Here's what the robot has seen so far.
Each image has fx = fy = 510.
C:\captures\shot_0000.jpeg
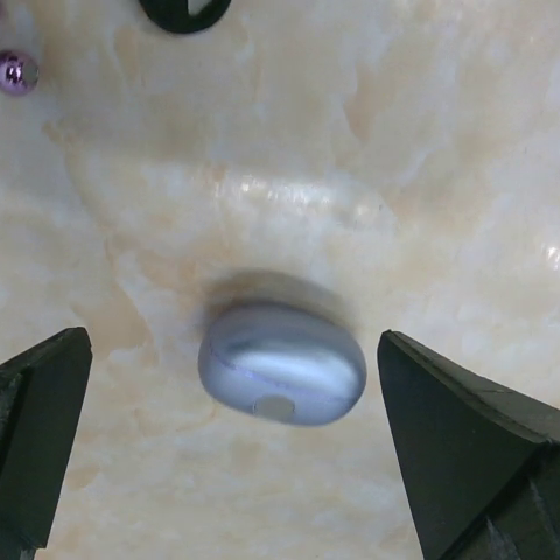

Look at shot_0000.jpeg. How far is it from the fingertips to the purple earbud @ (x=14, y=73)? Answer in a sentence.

The gap between the jaw tips and the purple earbud @ (x=14, y=73) is about 9.8 centimetres.

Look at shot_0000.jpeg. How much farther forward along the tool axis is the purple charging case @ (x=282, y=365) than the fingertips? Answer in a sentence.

The approach-axis offset between the TCP and the purple charging case @ (x=282, y=365) is 1.0 centimetres.

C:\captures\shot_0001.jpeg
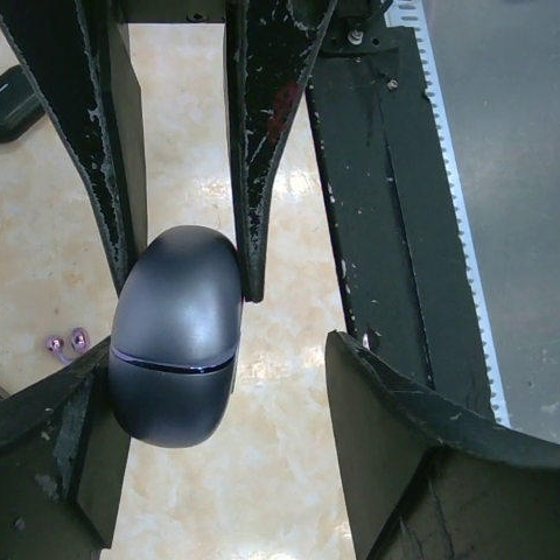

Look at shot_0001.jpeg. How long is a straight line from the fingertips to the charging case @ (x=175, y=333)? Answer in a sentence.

The distance separating the charging case @ (x=175, y=333) from the fingertips is 5.0 centimetres.

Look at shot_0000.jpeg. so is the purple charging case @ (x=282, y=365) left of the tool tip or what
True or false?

False

